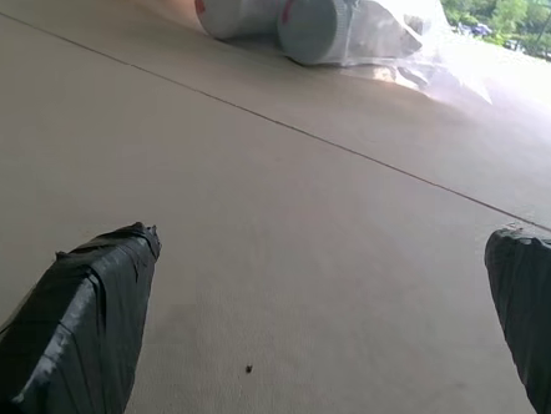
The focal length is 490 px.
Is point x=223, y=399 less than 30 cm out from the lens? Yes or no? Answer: Yes
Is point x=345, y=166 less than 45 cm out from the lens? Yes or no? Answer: Yes
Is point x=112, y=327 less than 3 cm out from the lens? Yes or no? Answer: No
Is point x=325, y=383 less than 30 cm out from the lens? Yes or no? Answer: Yes
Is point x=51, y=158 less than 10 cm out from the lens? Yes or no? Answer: No
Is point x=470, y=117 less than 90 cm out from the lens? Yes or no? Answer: Yes
